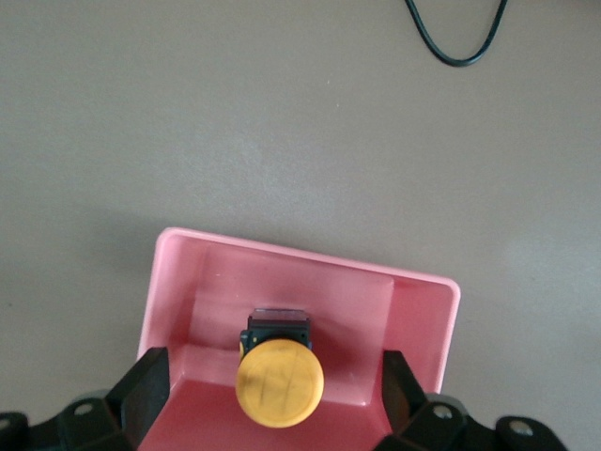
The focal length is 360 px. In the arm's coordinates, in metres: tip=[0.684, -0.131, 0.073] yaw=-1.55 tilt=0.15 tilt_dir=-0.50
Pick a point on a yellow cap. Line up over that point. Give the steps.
Yellow cap: at (279, 381)
Going straight down, the gripper lands at: (279, 359)
Gap right in the image ≈ 0.000 m
Gap up in the image ≈ -0.007 m
Image right, in the arm's axes = (cos(yaw), sin(yaw)) = (cos(-1.55), sin(-1.55)) = (0.021, -1.000)
Image up, in the arm's axes = (-sin(yaw), cos(yaw)) = (1.000, 0.021)
Move = gap right × image right + gap up × image up = 0.000 × (0.021, -1.000) + (-0.007) × (1.000, 0.021) = (-0.007, 0.000) m
Target = tip + move = (0.684, -0.131) + (-0.007, 0.000) = (0.677, -0.131) m
Distance to move = √((-0.007)² + 0.000²) = 0.007 m
Lined up to begin with (within 0.02 m)? 0.007 < 0.02, so yes
